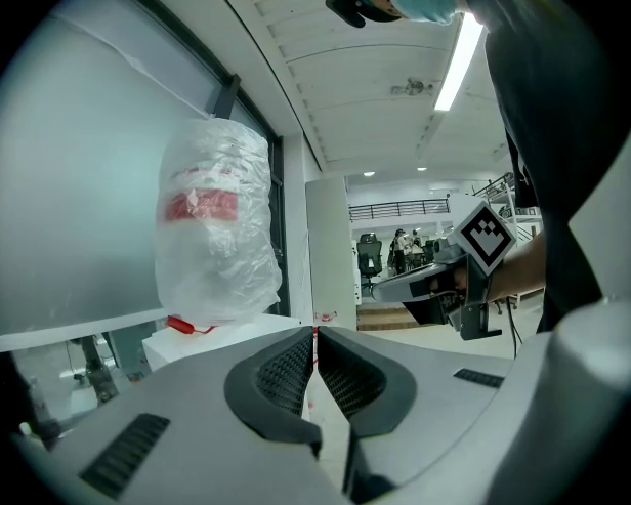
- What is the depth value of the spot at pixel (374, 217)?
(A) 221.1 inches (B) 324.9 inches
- A
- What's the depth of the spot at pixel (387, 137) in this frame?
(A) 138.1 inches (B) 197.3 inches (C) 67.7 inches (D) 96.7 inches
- D
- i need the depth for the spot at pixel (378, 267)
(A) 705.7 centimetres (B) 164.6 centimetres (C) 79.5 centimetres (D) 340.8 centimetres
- D
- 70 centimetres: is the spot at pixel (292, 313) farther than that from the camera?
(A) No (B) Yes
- B
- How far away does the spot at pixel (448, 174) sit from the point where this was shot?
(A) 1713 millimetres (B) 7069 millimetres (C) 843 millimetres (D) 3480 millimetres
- D
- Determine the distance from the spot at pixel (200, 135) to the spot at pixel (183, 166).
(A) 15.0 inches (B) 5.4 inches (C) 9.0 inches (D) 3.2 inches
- D
